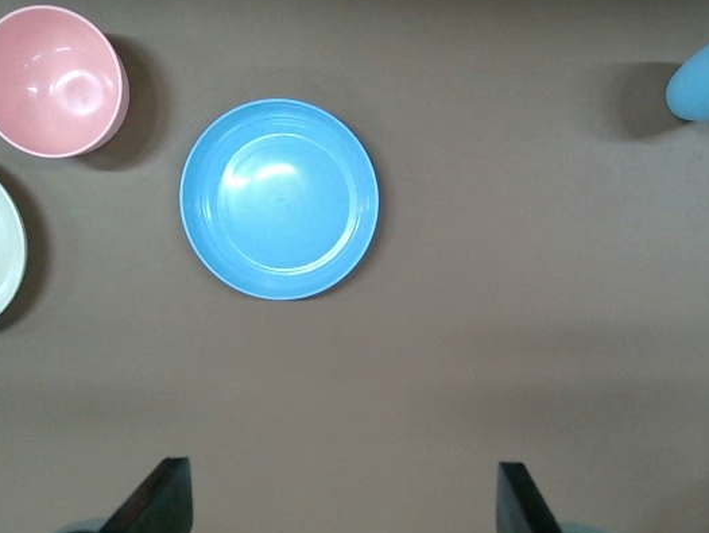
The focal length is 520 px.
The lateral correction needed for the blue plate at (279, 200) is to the left.
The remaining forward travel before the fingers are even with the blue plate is 0.392 m.
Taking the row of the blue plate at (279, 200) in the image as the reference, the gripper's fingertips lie below it.
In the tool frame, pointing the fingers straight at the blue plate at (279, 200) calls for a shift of 0.093 m left and 0.102 m up.
